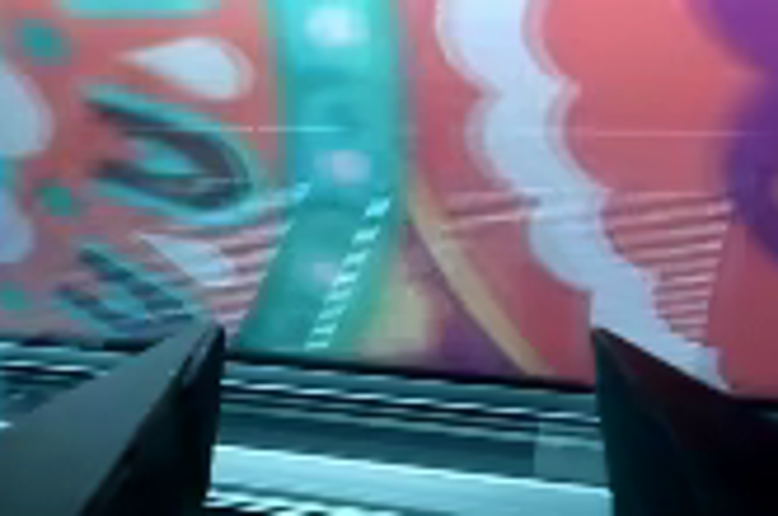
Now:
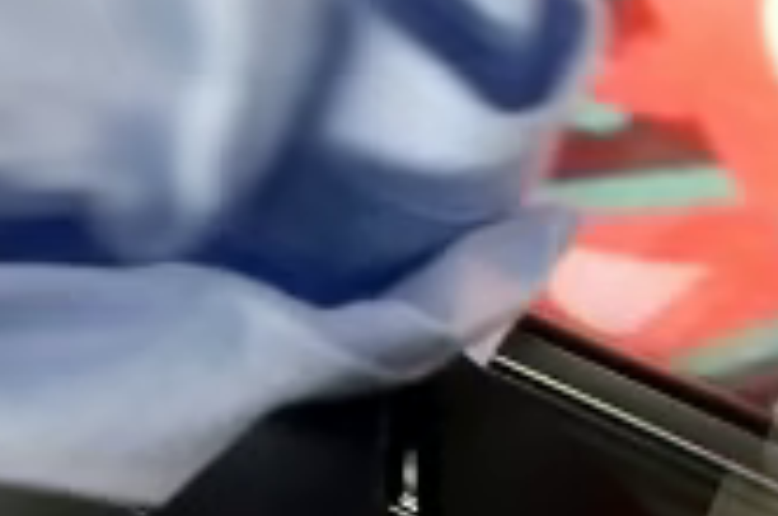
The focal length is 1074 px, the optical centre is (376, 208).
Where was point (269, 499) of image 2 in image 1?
on the gripper
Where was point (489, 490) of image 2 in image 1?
on the gripper
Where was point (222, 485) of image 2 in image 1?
on the gripper
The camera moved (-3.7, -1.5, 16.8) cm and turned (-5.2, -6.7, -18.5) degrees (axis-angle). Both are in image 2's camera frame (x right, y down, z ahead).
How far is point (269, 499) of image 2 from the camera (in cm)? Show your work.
In image 1: it moves with the camera, so can't triangulate
Depth ≈ 10.3 cm
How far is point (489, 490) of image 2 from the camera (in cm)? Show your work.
In image 1: it moves with the camera, so can't triangulate
Depth ≈ 11.2 cm
